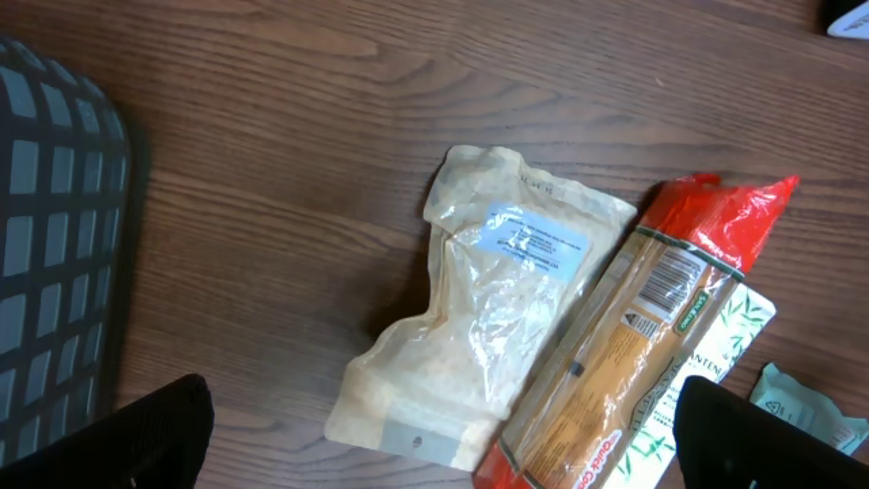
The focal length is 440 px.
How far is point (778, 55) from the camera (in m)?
0.313
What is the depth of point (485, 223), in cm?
27.9
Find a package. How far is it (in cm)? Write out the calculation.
Location: (526, 228)
Opposite edges: (414, 456), (546, 173)
Apparent size = sqrt((546 - 414)^2 + (456 - 173)^2) = 312 px
Real size: about 21.8 cm
Depth = focal length * real size / apparent size = 440 * 21.8 / 312 = 30.7 cm
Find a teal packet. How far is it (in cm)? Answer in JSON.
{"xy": [801, 406], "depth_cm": 34.0}
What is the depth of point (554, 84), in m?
0.310
